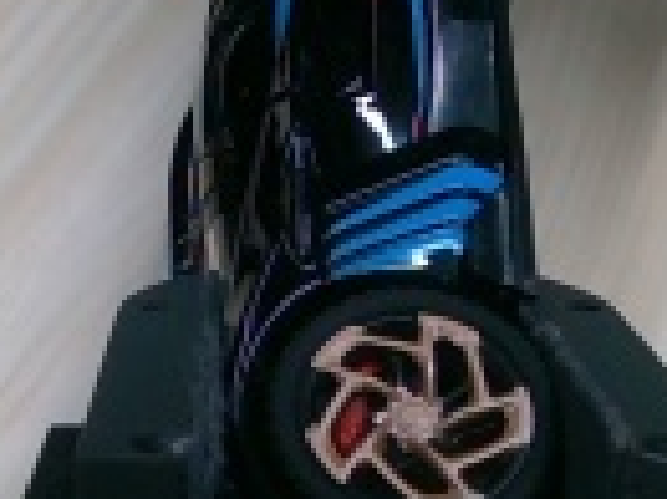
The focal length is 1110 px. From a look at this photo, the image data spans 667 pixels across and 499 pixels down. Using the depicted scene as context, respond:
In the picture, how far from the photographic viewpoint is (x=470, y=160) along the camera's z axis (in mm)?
95

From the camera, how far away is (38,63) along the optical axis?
197 mm

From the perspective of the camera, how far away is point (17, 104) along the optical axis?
191 mm

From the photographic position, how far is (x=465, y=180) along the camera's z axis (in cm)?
9.4

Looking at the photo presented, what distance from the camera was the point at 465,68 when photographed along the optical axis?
0.321 feet

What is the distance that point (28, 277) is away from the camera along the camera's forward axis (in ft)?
0.56

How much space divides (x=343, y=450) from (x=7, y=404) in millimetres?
91

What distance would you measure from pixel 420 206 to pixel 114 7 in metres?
0.13

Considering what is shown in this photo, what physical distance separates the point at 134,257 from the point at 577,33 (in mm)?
88

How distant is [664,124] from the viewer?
18.7 centimetres

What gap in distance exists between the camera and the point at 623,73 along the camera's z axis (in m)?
0.19

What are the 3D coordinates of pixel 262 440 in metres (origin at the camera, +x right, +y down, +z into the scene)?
(-0.005, 0.014, 0.081)

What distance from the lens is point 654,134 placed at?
185mm

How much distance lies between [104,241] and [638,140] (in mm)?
88

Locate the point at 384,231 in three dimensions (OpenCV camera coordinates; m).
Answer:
(0.004, -0.001, 0.091)

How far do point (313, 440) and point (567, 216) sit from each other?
0.10 meters

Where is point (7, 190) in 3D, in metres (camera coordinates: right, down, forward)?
(-0.054, -0.010, 0.180)

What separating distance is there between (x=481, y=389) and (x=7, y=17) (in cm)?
15.2
